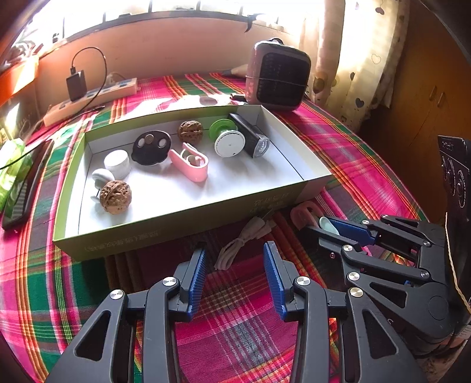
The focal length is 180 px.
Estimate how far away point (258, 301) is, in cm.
11.3
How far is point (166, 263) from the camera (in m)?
0.12
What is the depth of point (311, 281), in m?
0.07
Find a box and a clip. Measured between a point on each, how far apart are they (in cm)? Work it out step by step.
Box: at (159, 205), depth ≈ 14.6 cm
Clip: at (193, 165), depth ≈ 17.0 cm
Difference across the image ≈ 4.6 cm
Depth difference = 17.0 - 14.6 = 2.4 cm
Straight-line distance = √(difference across the image² + depth difference²) = √(4.6² + 2.4²) = 5.2 cm
